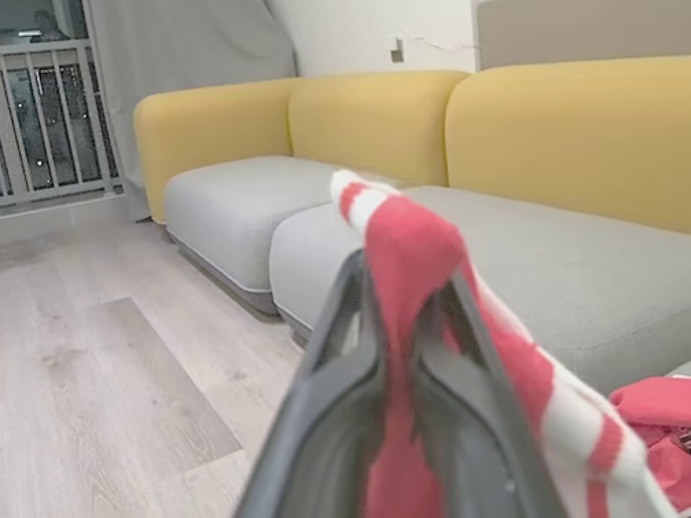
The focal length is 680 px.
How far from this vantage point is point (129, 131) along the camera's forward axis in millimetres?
3636

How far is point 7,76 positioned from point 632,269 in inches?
137.97

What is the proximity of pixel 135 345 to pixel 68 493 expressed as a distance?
70.2 cm

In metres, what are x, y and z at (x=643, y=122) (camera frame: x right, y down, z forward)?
(0.636, -0.291, 1.362)

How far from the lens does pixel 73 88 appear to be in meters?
3.744

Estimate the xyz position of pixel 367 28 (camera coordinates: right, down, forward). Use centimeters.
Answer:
(9.3, -104.3, 294.3)

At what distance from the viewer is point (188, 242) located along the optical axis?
8.735 feet

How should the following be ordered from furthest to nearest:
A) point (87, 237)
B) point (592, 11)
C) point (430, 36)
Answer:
point (87, 237), point (430, 36), point (592, 11)

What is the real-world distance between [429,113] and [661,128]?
2.928 feet

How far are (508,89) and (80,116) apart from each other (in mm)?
2791

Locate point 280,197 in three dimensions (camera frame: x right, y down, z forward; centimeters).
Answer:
(-19.0, -18.6, 199.8)

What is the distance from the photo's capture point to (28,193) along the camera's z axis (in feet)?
12.337

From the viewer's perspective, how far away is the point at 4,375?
6.450 ft

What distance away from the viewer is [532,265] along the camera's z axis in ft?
3.799

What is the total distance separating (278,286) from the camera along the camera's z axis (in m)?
1.888

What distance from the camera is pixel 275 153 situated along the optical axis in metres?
3.100

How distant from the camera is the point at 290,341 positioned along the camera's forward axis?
1.920 meters

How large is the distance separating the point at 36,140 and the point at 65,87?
0.326 meters

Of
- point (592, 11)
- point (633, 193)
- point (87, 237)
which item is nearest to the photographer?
point (633, 193)

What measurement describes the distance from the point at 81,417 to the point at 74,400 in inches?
4.09

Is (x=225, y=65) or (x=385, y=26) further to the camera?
(x=225, y=65)

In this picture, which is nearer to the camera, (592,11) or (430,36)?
(592,11)

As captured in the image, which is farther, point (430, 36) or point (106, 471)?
point (430, 36)
